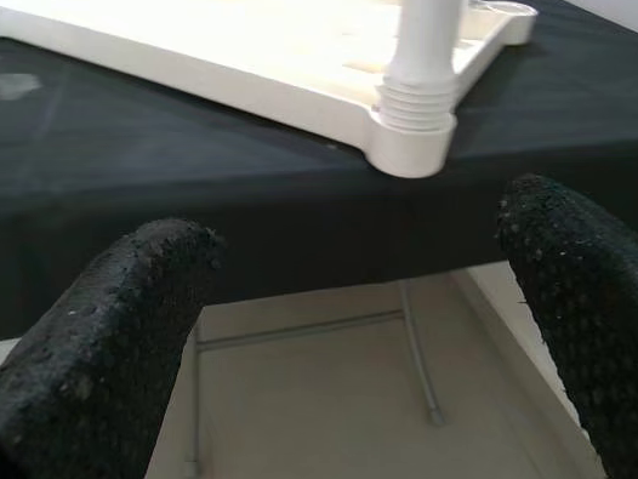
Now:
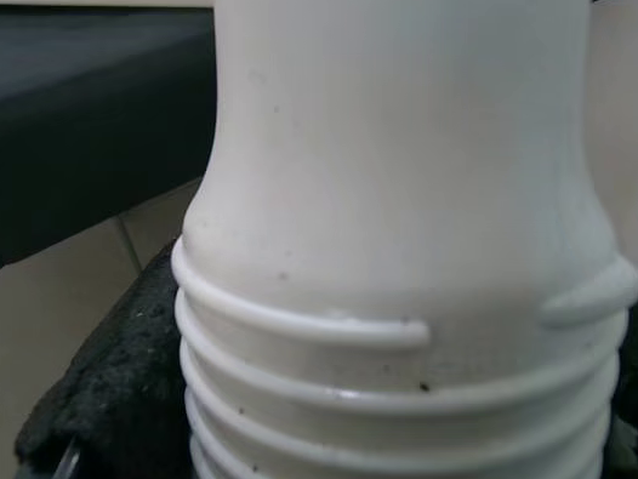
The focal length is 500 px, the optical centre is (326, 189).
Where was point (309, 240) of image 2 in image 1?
out of view
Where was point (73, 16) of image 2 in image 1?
[216, 119]
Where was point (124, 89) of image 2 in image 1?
[230, 203]
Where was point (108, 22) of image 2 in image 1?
[242, 135]
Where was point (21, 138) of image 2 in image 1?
[126, 220]
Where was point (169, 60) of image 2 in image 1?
[280, 189]
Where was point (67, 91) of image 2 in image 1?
[180, 192]
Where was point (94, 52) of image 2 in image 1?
[217, 163]
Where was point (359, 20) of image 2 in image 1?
out of view
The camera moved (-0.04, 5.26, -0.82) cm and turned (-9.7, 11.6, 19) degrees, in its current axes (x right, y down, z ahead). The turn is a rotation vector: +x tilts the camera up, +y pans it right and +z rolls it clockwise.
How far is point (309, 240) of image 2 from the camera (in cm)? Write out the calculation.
Same point in image 1: out of view, so can't triangulate
Estimated depth ≈ 5.8 cm
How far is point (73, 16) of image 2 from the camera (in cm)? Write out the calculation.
Same point in image 1: (216, 119)
Lens distortion: small
Without the rotation = (216, 119) rotated by (9.7, -11.6, -19) degrees = (65, 85)
Parallax in y = 85 - 16 = 69 px
Pixels from centre = 85 - 189 = -104 px
Depth = (focal length × move down - pixels from centre × move ahead) / parallax = (500 × 5.26 - (-104) × (-0.82)) / 69 = (2630 - 85.28) / 69 = 2544.72 / 69 = 36.9 cm
